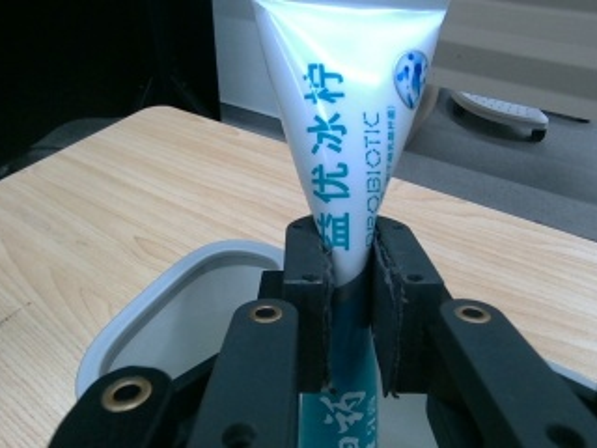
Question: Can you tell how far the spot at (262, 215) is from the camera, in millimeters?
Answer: 334mm

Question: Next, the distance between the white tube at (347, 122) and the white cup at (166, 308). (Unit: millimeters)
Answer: 93mm

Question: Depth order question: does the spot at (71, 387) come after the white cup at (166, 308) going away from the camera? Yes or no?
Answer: yes

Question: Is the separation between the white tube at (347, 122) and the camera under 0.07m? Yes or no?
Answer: no

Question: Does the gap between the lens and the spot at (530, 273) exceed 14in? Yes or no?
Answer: no

